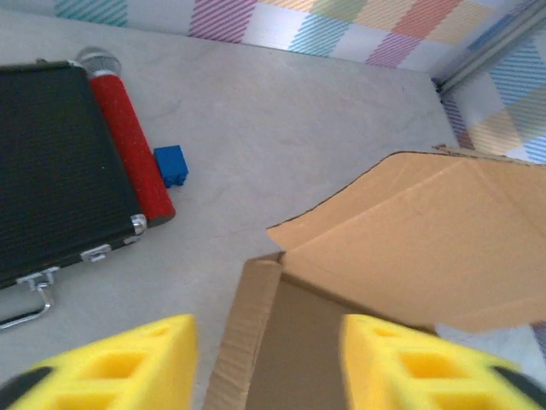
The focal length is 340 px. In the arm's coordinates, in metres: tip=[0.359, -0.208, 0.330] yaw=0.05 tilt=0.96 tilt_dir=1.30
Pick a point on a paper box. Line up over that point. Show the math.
Paper box: at (432, 239)
Going straight down, the gripper lands at: (148, 354)
Offset right in the image ≈ 0.180 m
Offset up in the image ≈ 0.078 m
Image right, in the arm's axes = (cos(yaw), sin(yaw)) = (cos(0.05), sin(0.05)) = (0.999, 0.050)
Image up, in the arm's axes = (-sin(yaw), cos(yaw)) = (-0.050, 0.999)
Move = offset right * image right + offset up * image up = 0.180 * (0.999, 0.050) + 0.078 * (-0.050, 0.999) = (0.176, 0.087) m
Goal = tip + move = (0.359, -0.208) + (0.176, 0.087) = (0.535, -0.121) m
Length of the move = sqrt(0.176^2 + 0.087^2) = 0.196 m
Lined up before the move (within 0.02 m)? 0.196 >= 0.02, so no
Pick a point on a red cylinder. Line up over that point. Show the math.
Red cylinder: at (130, 140)
Going straight down, the gripper lands at: (148, 354)
Offset right in the image ≈ -0.055 m
Offset up in the image ≈ 0.221 m
Image right, in the arm's axes = (cos(yaw), sin(yaw)) = (cos(0.05), sin(0.05)) = (0.999, 0.050)
Image up, in the arm's axes = (-sin(yaw), cos(yaw)) = (-0.050, 0.999)
Move = offset right * image right + offset up * image up = -0.055 * (0.999, 0.050) + 0.221 * (-0.050, 0.999) = (-0.066, 0.218) m
Goal = tip + move = (0.359, -0.208) + (-0.066, 0.218) = (0.293, 0.010) m
Length of the move = sqrt((-0.066)^2 + 0.218^2) = 0.228 m
Lined up before the move (within 0.02 m)? 0.228 >= 0.02, so no
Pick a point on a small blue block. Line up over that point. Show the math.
Small blue block: at (169, 157)
Going straight down, the gripper lands at: (148, 354)
Offset right in the image ≈ -0.009 m (measured parallel to the ground, though from here the point appears right of the landing spot)
Offset up in the image ≈ 0.215 m
Image right, in the arm's axes = (cos(yaw), sin(yaw)) = (cos(0.05), sin(0.05)) = (0.999, 0.050)
Image up, in the arm's axes = (-sin(yaw), cos(yaw)) = (-0.050, 0.999)
Move = offset right * image right + offset up * image up = -0.009 * (0.999, 0.050) + 0.215 * (-0.050, 0.999) = (-0.020, 0.214) m
Goal = tip + move = (0.359, -0.208) + (-0.020, 0.214) = (0.339, 0.006) m
Length of the move = sqrt((-0.020)^2 + 0.214^2) = 0.215 m
Lined up before the move (within 0.02 m)? 0.215 >= 0.02, so no
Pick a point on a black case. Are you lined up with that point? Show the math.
Black case: at (71, 209)
Going straight down, the gripper lands at: (148, 354)
Offset right in the image ≈ -0.092 m
Offset up in the image ≈ 0.121 m
Image right, in the arm's axes = (cos(yaw), sin(yaw)) = (cos(0.05), sin(0.05)) = (0.999, 0.050)
Image up, in the arm's axes = (-sin(yaw), cos(yaw)) = (-0.050, 0.999)
Move = offset right * image right + offset up * image up = -0.092 * (0.999, 0.050) + 0.121 * (-0.050, 0.999) = (-0.098, 0.116) m
Goal = tip + move = (0.359, -0.208) + (-0.098, 0.116) = (0.261, -0.092) m
Length of the move = sqrt((-0.098)^2 + 0.116^2) = 0.152 m
Lined up (within 0.02 m)? 0.152 >= 0.02, so no
